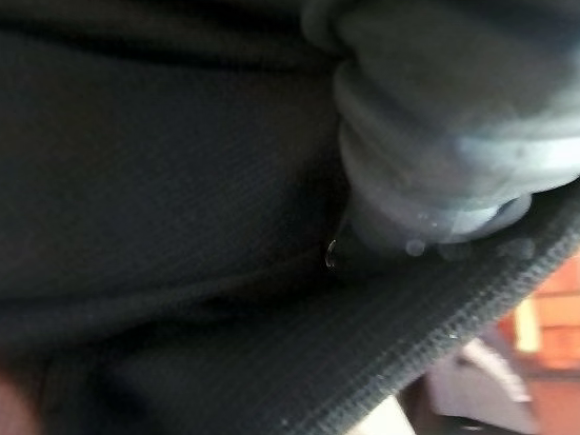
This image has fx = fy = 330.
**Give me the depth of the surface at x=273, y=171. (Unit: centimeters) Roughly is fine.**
7 cm

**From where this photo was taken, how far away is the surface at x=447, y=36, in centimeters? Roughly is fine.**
5 cm

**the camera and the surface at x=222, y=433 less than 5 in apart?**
Yes

